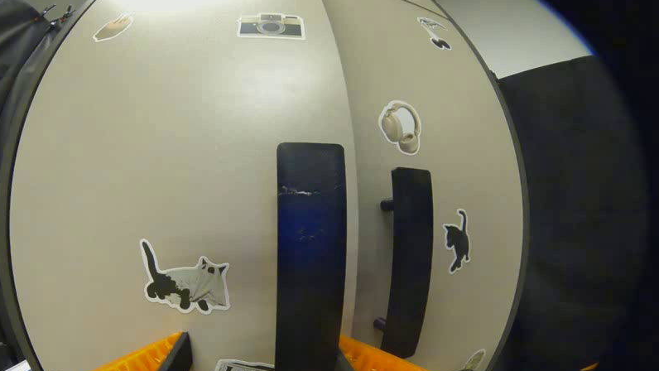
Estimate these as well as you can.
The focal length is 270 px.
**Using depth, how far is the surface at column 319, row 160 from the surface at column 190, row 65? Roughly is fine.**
The distance from the surface at column 319, row 160 to the surface at column 190, row 65 is 0.12 meters.

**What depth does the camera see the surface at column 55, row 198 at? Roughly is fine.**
In camera coordinates, the surface at column 55, row 198 has a depth of 0.10 meters.

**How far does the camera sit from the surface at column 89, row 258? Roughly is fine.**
The estimated depth of the surface at column 89, row 258 from the camera is 0.10 meters.

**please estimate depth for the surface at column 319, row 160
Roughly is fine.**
From the lens, the surface at column 319, row 160 is about 0.11 meters away.

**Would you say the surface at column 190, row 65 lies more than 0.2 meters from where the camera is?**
no

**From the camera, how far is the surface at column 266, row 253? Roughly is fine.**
In camera coordinates, the surface at column 266, row 253 has a depth of 0.13 meters.

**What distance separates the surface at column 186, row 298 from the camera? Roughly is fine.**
Along the camera's viewing axis, the surface at column 186, row 298 is 0.12 meters out.

